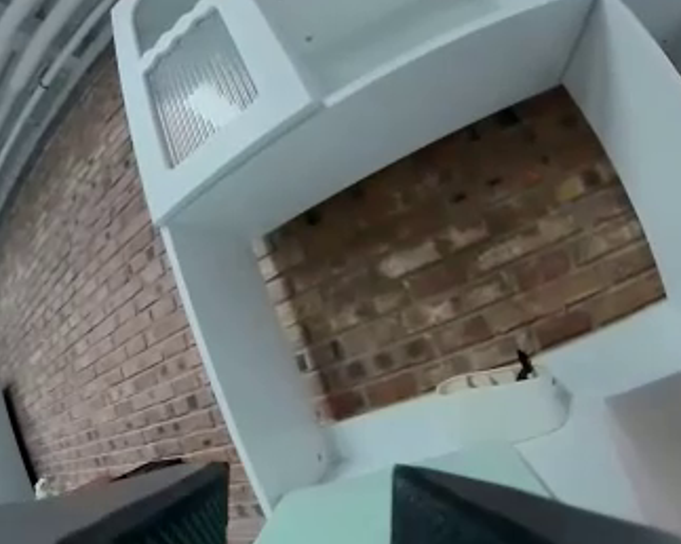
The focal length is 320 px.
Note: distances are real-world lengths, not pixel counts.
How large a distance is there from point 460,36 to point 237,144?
0.31m

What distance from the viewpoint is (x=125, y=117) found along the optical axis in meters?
0.96

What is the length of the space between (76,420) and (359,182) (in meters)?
1.49

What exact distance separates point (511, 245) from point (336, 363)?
0.43 metres

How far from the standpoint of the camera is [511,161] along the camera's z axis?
0.59m

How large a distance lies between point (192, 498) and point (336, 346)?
0.62 m

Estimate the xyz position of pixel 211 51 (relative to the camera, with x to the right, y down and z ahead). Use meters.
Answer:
(-0.196, -0.363, 0.445)

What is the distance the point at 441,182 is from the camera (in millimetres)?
633

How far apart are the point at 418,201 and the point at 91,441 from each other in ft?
4.95

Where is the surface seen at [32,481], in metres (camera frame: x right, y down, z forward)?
(-1.928, 1.281, 1.192)

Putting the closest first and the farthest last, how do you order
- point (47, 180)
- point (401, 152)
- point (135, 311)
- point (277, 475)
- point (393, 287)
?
point (277, 475) < point (401, 152) < point (393, 287) < point (135, 311) < point (47, 180)

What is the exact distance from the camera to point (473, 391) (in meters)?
0.43

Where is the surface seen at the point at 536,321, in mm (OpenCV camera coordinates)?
(375, 86, 561)

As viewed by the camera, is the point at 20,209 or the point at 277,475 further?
the point at 20,209

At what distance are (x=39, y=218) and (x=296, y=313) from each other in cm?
149.2

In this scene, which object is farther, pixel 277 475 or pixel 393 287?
pixel 393 287

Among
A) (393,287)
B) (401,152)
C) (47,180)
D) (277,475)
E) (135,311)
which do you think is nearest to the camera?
(277,475)

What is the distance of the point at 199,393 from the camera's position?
0.80 m

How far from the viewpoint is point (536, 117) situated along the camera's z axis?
579mm

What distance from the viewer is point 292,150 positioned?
0.43m

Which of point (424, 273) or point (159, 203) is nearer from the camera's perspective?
point (159, 203)

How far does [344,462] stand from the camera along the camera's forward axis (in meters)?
0.57

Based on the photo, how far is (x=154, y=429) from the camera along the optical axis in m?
0.85
